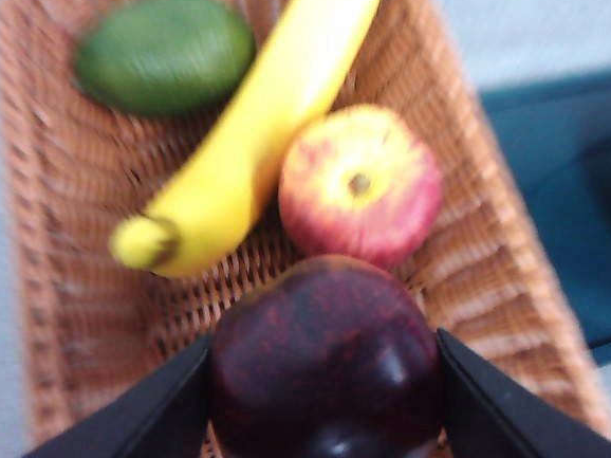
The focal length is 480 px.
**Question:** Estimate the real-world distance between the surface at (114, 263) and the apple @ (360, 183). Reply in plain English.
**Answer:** approx 11.5 cm

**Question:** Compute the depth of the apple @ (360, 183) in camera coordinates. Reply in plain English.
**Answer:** It's roughly 19.1 cm from the lens.

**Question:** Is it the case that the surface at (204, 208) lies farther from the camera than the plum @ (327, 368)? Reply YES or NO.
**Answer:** YES.

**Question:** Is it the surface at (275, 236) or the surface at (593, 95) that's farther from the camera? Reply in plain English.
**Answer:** The surface at (593, 95) is further away.

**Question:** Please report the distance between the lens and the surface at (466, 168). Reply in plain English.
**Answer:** That's 21.2 cm.

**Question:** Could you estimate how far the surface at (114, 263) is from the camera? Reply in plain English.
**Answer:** Somewhere near 21.8 cm.

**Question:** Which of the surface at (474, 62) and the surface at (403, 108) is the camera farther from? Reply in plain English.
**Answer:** It's the surface at (474, 62).

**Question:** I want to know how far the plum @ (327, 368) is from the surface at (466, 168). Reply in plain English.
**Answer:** Estimated: 14.9 cm.

